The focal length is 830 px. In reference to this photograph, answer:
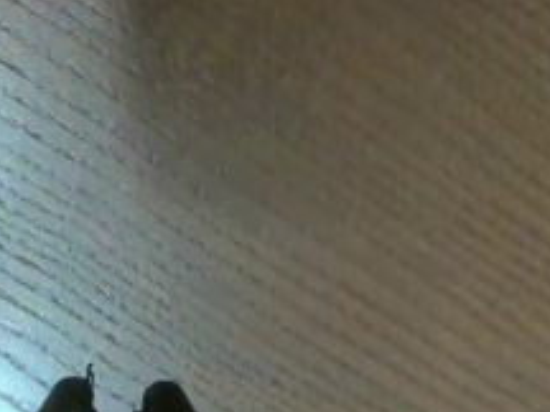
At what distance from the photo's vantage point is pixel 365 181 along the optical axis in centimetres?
16.9

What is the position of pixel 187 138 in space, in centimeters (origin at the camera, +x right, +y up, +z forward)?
(-1.7, 1.3, 15.9)

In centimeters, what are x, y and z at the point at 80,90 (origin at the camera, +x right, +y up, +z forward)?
(-3.7, 2.2, 15.1)

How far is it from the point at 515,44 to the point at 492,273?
4.7cm

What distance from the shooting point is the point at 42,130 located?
6.01 inches

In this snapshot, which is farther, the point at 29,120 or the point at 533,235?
the point at 533,235

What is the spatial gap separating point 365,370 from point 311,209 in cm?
3.9

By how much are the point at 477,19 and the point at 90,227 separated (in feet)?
0.274

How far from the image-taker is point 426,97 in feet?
0.540

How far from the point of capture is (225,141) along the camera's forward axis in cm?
16.0

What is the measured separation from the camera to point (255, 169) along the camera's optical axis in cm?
16.3

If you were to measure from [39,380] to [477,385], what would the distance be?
93 mm

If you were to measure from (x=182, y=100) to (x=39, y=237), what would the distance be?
3.9cm

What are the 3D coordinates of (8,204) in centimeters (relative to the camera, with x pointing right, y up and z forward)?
(-5.2, 0.0, 15.7)

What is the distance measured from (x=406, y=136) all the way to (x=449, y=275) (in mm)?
32

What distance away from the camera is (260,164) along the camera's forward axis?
16.3 centimetres

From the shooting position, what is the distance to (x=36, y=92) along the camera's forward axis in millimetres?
150

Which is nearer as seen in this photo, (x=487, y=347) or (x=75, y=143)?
(x=75, y=143)

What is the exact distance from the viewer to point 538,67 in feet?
0.546

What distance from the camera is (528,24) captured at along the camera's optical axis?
16.3 cm

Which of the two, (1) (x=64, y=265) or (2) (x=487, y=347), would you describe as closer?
(1) (x=64, y=265)
